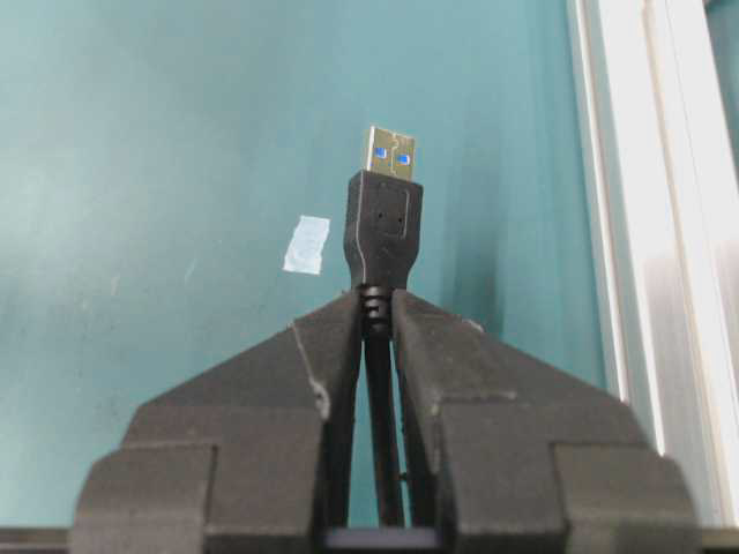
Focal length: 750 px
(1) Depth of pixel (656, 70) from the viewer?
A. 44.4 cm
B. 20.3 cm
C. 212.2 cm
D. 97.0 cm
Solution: B
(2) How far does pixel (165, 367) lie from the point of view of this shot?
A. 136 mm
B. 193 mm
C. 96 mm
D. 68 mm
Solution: B
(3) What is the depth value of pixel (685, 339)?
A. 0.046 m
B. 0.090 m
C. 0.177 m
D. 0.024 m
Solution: C
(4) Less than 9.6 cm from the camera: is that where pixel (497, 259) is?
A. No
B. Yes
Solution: A
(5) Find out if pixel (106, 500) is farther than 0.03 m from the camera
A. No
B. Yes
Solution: B
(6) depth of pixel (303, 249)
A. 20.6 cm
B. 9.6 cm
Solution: A
